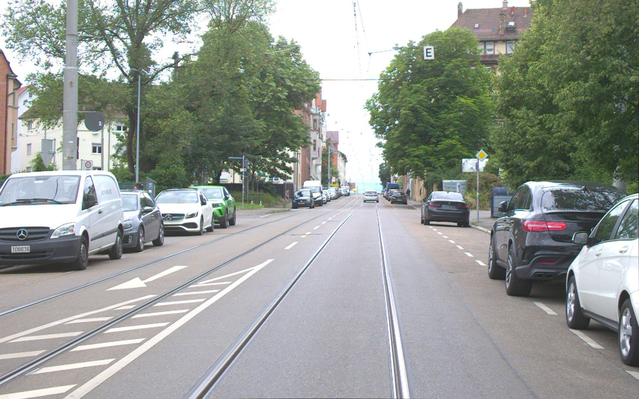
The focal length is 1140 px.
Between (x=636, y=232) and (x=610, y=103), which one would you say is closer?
(x=636, y=232)

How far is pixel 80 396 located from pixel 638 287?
5115mm

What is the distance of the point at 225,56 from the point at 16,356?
58.2 metres

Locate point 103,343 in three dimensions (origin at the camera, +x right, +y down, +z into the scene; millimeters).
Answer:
(-2044, 1405, 10913)

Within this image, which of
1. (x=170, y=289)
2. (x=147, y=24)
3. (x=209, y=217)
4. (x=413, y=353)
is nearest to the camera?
(x=413, y=353)

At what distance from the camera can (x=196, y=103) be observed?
233 feet

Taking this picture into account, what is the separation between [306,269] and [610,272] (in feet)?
30.0

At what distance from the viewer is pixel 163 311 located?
13.5 m

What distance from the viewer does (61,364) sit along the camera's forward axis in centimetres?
965

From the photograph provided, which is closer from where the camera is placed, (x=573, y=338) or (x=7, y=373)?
(x=7, y=373)

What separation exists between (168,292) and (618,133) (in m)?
15.1

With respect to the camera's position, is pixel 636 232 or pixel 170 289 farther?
pixel 170 289

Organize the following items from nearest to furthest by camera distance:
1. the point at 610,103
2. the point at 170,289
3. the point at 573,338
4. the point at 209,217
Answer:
the point at 573,338 < the point at 170,289 < the point at 610,103 < the point at 209,217

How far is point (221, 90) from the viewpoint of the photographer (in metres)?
71.8

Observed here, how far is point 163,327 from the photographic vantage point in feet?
39.5

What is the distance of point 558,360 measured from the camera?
1049 centimetres

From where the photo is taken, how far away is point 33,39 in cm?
7063

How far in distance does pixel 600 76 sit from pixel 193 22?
45121 mm

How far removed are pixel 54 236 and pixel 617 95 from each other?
14209 millimetres

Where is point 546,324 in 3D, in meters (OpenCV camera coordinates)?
(2.68, 1.50, 13.34)

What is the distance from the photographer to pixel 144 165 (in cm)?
7384

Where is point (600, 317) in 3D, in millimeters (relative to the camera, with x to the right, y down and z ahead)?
(2991, 1283, 12056)

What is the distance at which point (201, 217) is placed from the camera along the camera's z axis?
34608mm
